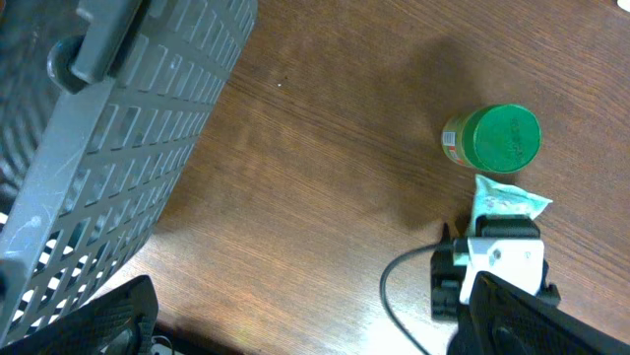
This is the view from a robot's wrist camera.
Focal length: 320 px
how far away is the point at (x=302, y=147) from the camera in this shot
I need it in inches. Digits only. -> 15.4
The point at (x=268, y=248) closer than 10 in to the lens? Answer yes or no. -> no
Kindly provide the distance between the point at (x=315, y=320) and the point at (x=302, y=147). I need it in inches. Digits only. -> 8.9
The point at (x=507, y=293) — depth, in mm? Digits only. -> 80
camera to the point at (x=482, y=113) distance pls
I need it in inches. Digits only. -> 12.0
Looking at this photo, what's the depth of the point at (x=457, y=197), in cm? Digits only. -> 39.5
